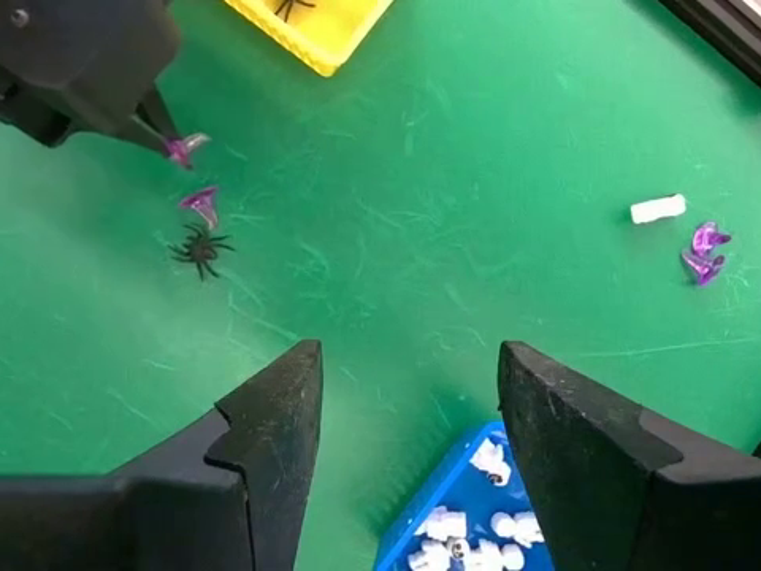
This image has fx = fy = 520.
Operator question: is the blue basket @ (481, 524) to the gripper's left in this view? True or false?
Answer:
false
Quick check: fingertips to the blue basket @ (481, 524), along the approach axis, how far? In cm, please.
Answer:
13.5 centimeters along the approach axis.
Up or down from the gripper's aim in the wrist cam: how far to the blue basket @ (481, 524)? In cm, please.
Answer:
I'd say 18.1 centimeters down.
